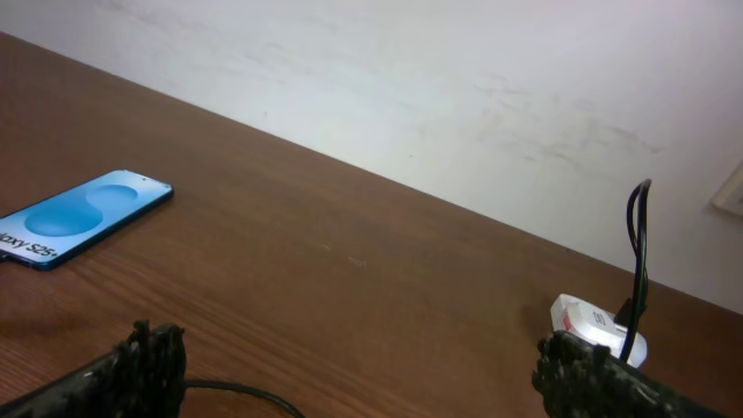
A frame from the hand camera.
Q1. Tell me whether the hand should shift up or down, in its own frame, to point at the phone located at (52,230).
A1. Move down.

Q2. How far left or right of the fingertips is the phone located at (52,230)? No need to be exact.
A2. From here, 27 cm to the left.

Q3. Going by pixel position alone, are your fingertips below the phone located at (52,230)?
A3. Yes.

